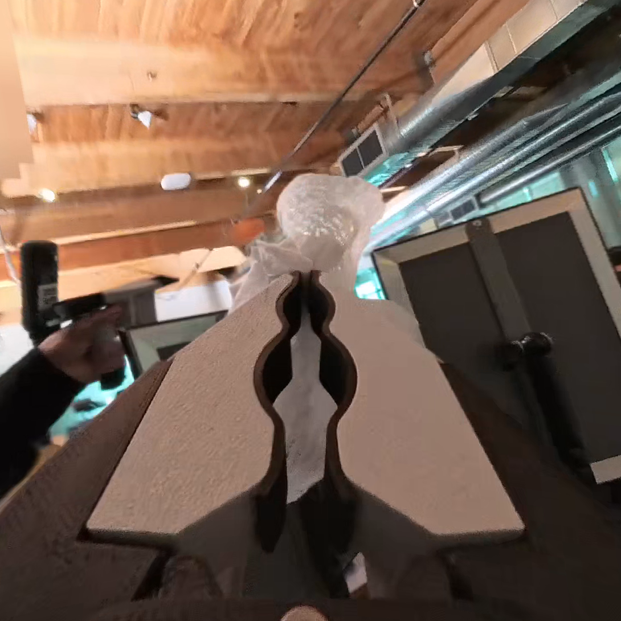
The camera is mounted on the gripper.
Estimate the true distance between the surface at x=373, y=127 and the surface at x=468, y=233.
4.089 meters
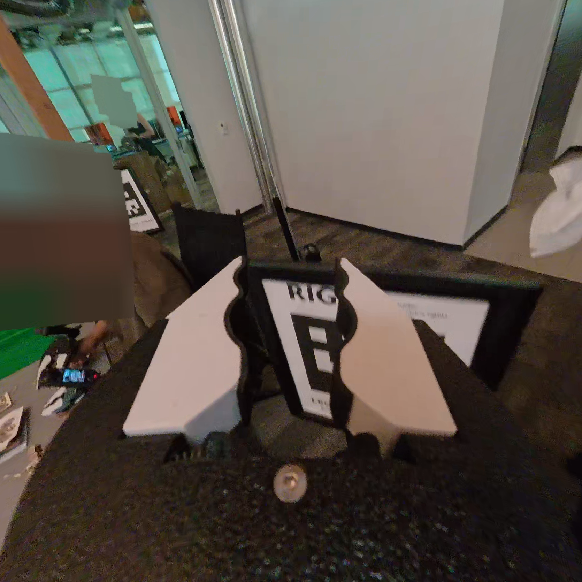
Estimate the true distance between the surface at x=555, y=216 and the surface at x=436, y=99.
2.022 meters
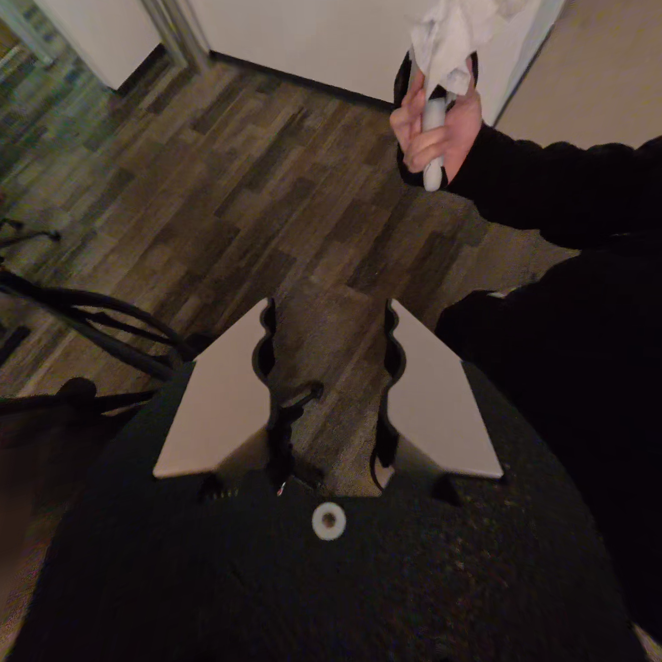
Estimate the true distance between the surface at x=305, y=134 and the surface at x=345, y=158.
0.365 meters
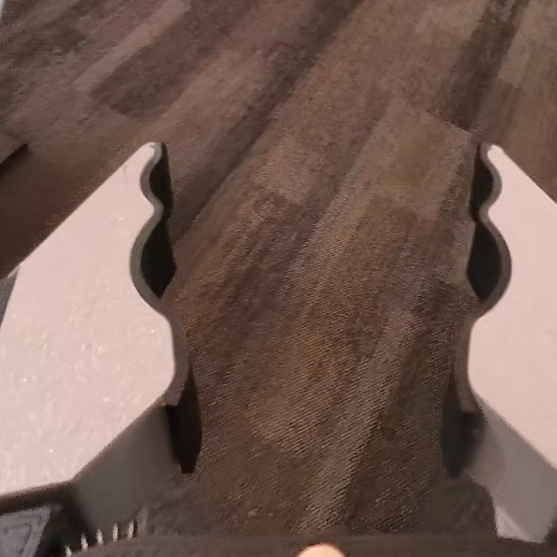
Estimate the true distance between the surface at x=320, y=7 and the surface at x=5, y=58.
0.941 meters
